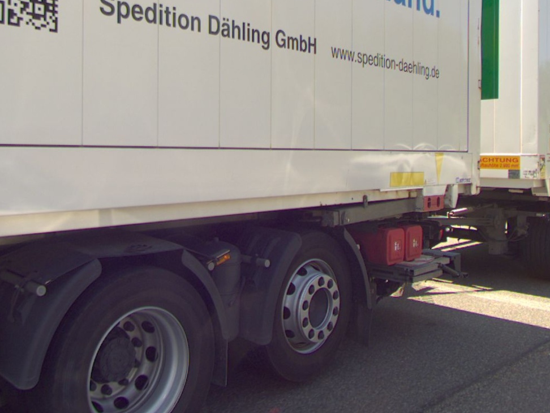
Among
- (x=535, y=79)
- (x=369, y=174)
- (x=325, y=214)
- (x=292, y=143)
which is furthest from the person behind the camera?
(x=535, y=79)

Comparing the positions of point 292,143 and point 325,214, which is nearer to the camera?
point 292,143

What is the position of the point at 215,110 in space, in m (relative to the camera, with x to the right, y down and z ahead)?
(-0.30, -0.47, 2.88)

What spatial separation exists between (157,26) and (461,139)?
3205mm

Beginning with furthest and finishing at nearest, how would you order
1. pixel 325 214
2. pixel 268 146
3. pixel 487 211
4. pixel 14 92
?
pixel 487 211, pixel 325 214, pixel 268 146, pixel 14 92

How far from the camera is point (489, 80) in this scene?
5385 mm

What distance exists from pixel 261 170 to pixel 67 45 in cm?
132

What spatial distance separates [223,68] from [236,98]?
171mm

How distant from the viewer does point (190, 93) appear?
2.72 m

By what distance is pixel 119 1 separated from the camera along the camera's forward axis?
7.62ft

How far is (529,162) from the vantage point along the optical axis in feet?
21.9

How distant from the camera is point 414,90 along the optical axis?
438 centimetres

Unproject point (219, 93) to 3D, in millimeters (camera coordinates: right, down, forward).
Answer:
(-287, -565, 2894)

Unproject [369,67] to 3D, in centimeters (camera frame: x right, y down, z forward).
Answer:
(64, -92, 393)

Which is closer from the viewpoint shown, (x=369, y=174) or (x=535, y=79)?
(x=369, y=174)

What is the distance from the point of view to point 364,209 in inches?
160

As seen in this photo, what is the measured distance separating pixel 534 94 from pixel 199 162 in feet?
16.6

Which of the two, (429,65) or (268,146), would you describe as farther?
(429,65)

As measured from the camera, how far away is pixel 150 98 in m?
2.56

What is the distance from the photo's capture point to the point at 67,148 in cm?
225

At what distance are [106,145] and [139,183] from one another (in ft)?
0.84

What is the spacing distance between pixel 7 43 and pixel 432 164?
344 centimetres

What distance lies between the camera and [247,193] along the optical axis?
122 inches
